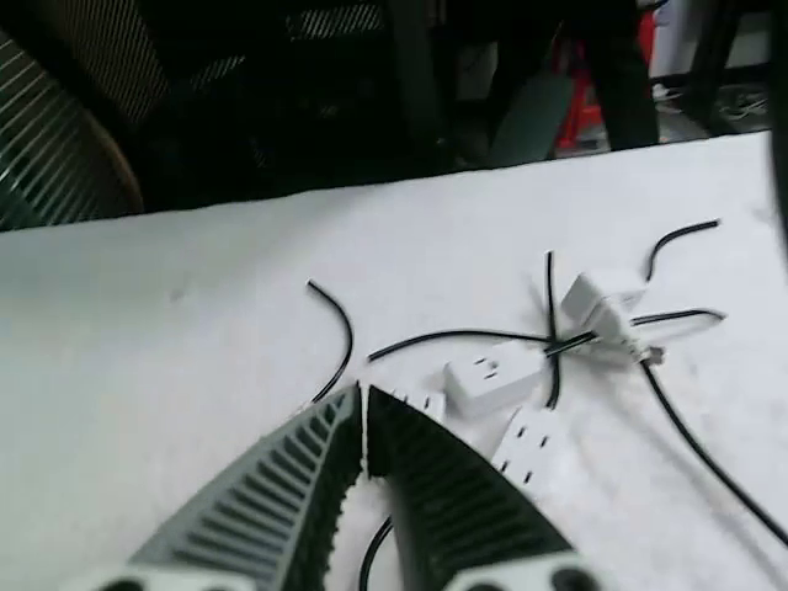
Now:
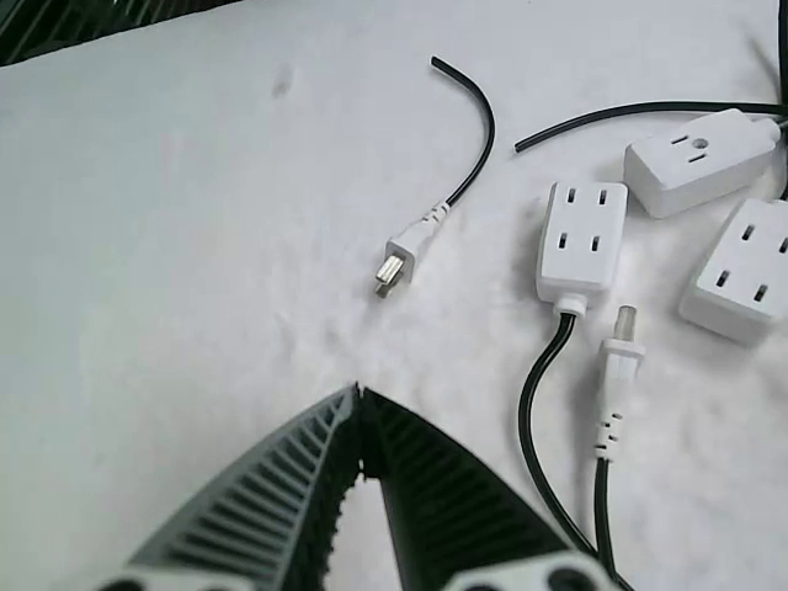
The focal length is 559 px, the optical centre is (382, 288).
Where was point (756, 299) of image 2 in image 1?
[525, 482]
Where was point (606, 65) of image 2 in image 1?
[433, 299]
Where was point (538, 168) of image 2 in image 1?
[384, 374]
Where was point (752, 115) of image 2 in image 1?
[529, 344]
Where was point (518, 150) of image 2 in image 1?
[371, 360]
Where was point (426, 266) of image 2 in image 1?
hidden
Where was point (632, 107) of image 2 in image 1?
[450, 332]
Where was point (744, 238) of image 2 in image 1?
[518, 436]
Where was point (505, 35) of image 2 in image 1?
[362, 269]
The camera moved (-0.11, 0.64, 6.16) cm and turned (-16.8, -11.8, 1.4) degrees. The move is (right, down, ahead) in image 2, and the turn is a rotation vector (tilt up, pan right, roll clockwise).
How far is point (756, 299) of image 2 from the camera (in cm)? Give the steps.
In image 1: (525, 482)
Lens distortion: small
Without the rotation = (525, 482) rotated by (16.8, 11.8, -1.4) degrees = (648, 313)
Shift in x = 648 − 756 = -108 px
Pixels from centre = 648 − 382 = 266 px
Depth = (focal length × move right − pixels from centre × move ahead) ÷ shift = (559 × (-0.11) − 266 × 6.16) ÷ (-108) = (-61.49 − 1638.56) ÷ (-108) = -1700.05 ÷ (-108) = 15.7 cm
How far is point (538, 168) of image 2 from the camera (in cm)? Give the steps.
In image 1: (384, 374)
Lens distortion: small
Without the rotation = (384, 374) rotated by (16.8, 11.8, -1.4) degrees = (502, 207)
Shift in y = 207 − 168 = 39 px
Pixels from centre = 207 − 288 = -81 px
Depth = (focal length × move down − pixels from centre × move ahead) ÷ shift = (559 × 0.64 − (-81) × 6.16) ÷ 39 = (357.76 − (-498.96)) ÷ 39 = 856.72 ÷ 39 = 22.0 cm
